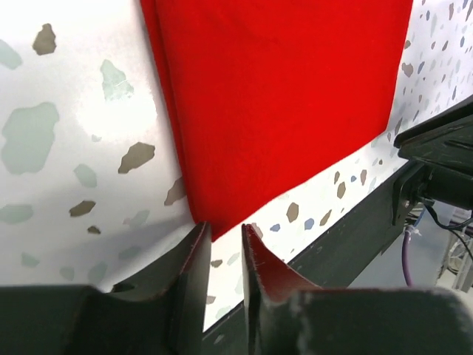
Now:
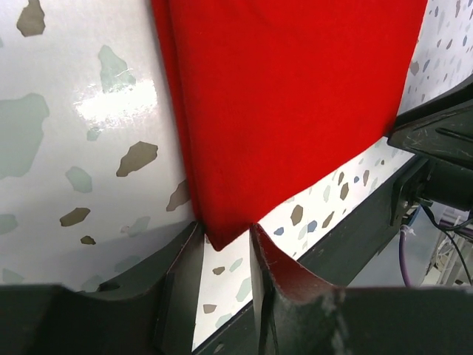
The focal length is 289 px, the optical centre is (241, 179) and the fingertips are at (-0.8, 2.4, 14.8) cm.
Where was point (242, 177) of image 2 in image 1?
[234, 174]
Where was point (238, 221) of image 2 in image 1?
[230, 216]
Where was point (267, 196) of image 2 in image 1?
[257, 193]
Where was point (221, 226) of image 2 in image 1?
[213, 220]
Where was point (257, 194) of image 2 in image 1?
[250, 191]
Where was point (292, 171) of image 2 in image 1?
[284, 170]
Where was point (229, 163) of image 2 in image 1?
[221, 162]
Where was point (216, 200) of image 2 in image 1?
[210, 195]
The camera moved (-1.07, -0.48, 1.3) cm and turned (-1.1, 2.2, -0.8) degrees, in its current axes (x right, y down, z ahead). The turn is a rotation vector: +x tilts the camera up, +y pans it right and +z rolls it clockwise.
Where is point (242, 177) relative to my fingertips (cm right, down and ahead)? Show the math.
Same point in image 1: (234, 174)
Lens distortion: small
With the camera's turn undone = (234, 174) rotated by (1.1, -2.2, 0.8) degrees = (223, 168)
Shift in x = 223 - 242 = -19 px
Pixels from centre = 223 - 241 = -18 px
Depth = (focal length * move right - pixels from centre * move ahead) / shift = (289 * (-1.07) - (-18) * 1.3) / (-19) = (-309.23 - (-23.4)) / (-19) = -285.83 / (-19) = 15.0 cm
Right of the camera = (x - centre x) * depth / focal length = (242 - 241) * 15.0 / 289 = 0.1 cm
Down from the camera = (y - centre y) * depth / focal length = (177 - 179) * 15.0 / 289 = -0.1 cm
Offset = (right, down, depth) - fingertips = (0.1, -0.1, 15.0) - (-0.8, 2.4, 14.8) = (0.9, -2.5, 0.2) cm
Would the fingertips close on that exact spot? no
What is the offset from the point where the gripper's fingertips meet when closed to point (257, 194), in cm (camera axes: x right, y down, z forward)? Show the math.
Same point in image 1: (250, 191)
Lens distortion: small
With the camera's turn undone = (250, 191) rotated by (1.1, -2.2, 0.8) degrees = (239, 185)
Shift in x = 239 - 257 = -18 px
Pixels from centre = 239 - 241 = -2 px
Depth = (focal length * move right - pixels from centre * move ahead) / shift = (289 * (-1.07) - (-2) * 1.3) / (-18) = (-309.23 - (-2.6)) / (-18) = -306.63 / (-18) = 17.0 cm
Right of the camera = (x - centre x) * depth / focal length = (257 - 241) * 17.0 / 289 = 0.9 cm
Down from the camera = (y - centre y) * depth / focal length = (194 - 179) * 17.0 / 289 = 0.9 cm
Offset = (right, down, depth) - fingertips = (0.9, 0.9, 17.0) - (-0.8, 2.4, 14.8) = (1.7, -1.5, 2.2) cm
Would the fingertips close on that exact spot? no
